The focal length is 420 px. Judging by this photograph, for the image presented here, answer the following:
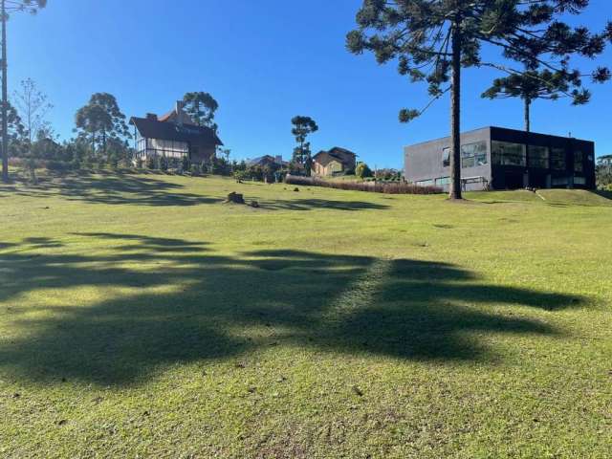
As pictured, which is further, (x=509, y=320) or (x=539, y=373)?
(x=509, y=320)

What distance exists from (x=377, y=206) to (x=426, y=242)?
8.24 meters

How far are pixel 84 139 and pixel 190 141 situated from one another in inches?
890

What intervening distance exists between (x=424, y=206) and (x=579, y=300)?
11.8 metres

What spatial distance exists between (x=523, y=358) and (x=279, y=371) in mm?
1367

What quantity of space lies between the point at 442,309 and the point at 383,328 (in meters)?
0.65

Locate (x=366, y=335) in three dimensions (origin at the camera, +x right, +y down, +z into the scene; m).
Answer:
(0.40, 0.69, 2.78)

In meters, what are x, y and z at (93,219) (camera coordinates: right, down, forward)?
(-5.39, -0.25, 10.75)

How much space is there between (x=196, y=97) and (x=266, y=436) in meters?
68.1

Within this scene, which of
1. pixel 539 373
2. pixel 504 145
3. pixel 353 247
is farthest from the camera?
pixel 504 145

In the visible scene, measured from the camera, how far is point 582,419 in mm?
1801

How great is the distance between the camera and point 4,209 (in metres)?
13.0

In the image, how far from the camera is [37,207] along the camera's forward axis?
13.8 m

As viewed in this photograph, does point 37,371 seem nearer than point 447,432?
No

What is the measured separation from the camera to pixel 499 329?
2.83 metres

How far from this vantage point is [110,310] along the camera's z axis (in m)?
3.38

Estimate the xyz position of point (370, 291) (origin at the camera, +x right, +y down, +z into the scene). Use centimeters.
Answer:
(58, 56, 383)

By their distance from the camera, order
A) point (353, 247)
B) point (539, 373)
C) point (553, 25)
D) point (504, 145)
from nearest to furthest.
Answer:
1. point (539, 373)
2. point (353, 247)
3. point (553, 25)
4. point (504, 145)

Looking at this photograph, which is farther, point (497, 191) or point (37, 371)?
point (497, 191)

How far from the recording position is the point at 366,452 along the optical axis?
1.65m

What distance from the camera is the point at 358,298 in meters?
3.60

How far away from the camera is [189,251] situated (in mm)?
5992

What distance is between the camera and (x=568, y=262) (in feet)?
15.9
